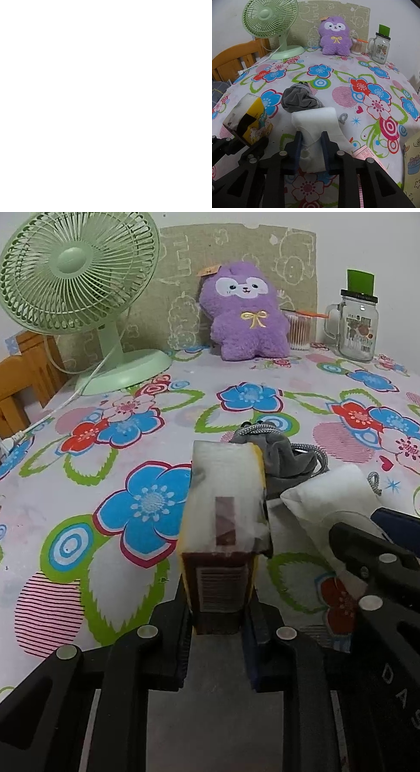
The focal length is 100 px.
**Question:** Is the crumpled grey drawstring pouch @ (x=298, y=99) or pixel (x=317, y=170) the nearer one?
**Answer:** Pixel (x=317, y=170).

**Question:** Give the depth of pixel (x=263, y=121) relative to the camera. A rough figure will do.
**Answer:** 112 millimetres.

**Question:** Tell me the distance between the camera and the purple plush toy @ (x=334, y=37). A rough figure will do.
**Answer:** 331 millimetres.

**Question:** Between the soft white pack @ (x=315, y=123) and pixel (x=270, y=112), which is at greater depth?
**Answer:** Pixel (x=270, y=112).

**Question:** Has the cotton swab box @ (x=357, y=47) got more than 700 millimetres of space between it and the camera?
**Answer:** Nope.

